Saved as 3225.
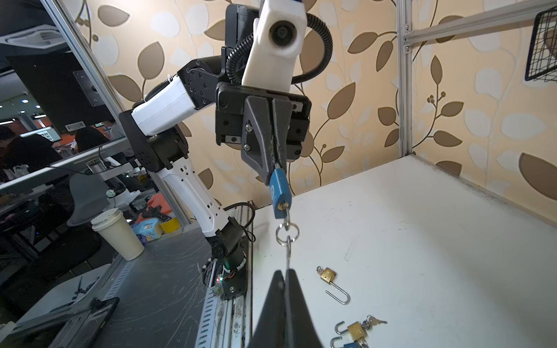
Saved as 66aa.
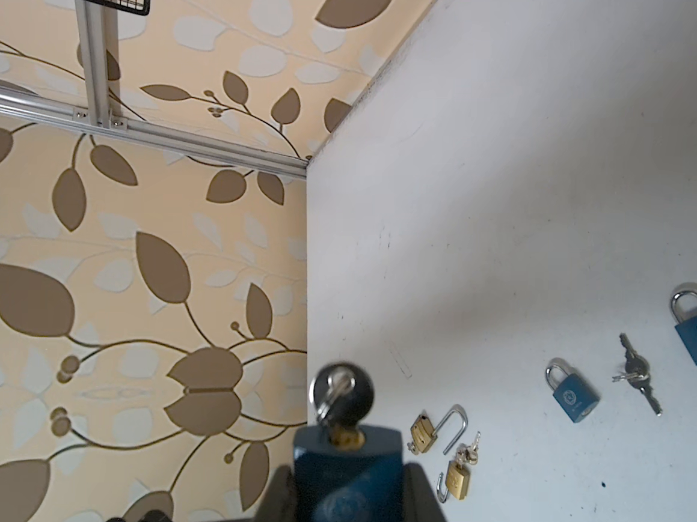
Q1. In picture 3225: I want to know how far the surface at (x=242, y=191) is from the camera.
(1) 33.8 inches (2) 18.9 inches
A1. 1

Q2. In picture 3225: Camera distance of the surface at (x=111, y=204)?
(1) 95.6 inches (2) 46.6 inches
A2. 2

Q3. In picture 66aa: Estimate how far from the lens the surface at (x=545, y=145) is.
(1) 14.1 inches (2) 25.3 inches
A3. 1

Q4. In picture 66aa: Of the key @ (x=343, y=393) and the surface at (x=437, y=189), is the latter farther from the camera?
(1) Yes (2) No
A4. 1

